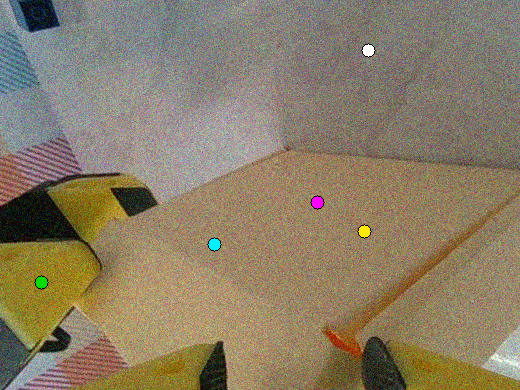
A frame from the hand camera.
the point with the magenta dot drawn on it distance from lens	17.2 cm
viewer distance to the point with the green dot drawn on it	17.3 cm
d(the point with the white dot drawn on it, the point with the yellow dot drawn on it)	8.5 cm
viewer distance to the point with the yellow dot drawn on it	13.8 cm
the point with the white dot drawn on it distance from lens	18.3 cm
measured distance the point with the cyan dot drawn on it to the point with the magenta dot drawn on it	4.5 cm
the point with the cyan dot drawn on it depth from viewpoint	15.1 cm
